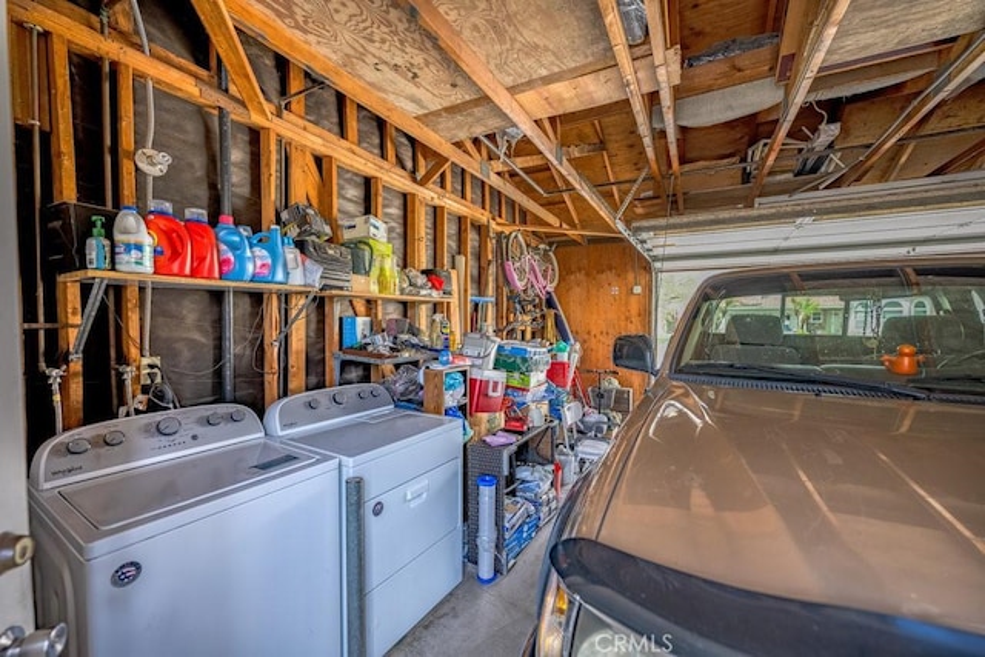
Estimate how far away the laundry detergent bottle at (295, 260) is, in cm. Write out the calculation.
Opposite edges: (290, 236), (296, 285)
Real span: about 24.1 cm
Span in pixels = sqrt((296 - 290)^2 + (285 - 236)^2) = 49 px
Focal length: about 400 px
Distance from the camera = focal length * real span / span in pixels = 400 * 24.1 / 49 = 196.7 cm
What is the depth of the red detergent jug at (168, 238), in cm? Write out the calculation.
Opposite edges: (161, 199), (175, 276)
Real span: about 30.9 cm
Span in pixels = sqrt((175 - 161)^2 + (276 - 199)^2) = 78 px
Distance from the camera = focal length * real span / span in pixels = 400 * 30.9 / 78 = 158.5 cm
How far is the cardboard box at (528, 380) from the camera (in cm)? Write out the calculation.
Opposite edges: (506, 381), (546, 380)
Real span: about 29.4 cm
Span in pixels = sqrt((546 - 506)^2 + (381 - 380)^2) = 40 px
Distance from the camera = focal length * real span / span in pixels = 400 * 29.4 / 40 = 294.0 cm
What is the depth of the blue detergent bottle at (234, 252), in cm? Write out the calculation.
Opposite edges: (230, 215), (237, 281)
Real span: about 29.8 cm
Span in pixels = sqrt((237 - 230)^2 + (281 - 215)^2) = 66 px
Distance from the camera = focal length * real span / span in pixels = 400 * 29.8 / 66 = 180.6 cm
